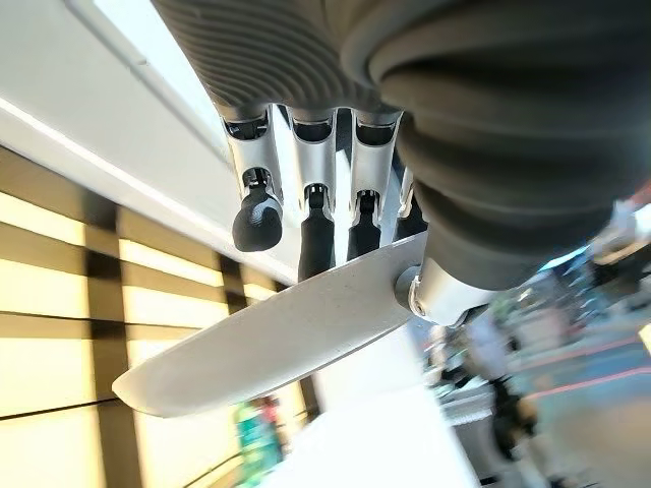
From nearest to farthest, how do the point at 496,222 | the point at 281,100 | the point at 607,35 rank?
the point at 607,35 < the point at 496,222 < the point at 281,100

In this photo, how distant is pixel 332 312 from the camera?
4.14 inches

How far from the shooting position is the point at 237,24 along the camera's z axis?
6.4 cm

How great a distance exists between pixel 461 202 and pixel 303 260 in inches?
3.64

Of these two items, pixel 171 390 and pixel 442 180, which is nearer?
pixel 442 180

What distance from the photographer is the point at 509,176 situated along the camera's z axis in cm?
5.4

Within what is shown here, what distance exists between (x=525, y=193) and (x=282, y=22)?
0.055 metres

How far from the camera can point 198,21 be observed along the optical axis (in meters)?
0.065

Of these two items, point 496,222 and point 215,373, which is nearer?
point 496,222

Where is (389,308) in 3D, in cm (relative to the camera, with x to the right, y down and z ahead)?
(2.0, 1.6, 11.2)

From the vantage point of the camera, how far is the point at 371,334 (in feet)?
0.365

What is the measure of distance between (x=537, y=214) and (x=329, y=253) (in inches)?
3.87

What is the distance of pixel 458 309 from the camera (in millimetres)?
94

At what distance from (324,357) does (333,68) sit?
0.274 feet

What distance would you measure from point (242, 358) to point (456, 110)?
0.291ft

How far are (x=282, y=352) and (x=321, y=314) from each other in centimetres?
1.7

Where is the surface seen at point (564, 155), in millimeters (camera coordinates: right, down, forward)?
(36, -17, 50)

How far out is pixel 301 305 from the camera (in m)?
0.102

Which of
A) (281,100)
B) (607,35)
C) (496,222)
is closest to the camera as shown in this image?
(607,35)

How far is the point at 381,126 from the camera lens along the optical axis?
0.427ft

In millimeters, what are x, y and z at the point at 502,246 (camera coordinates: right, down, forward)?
(34, -3, 64)

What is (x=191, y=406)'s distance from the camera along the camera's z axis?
10.5 centimetres
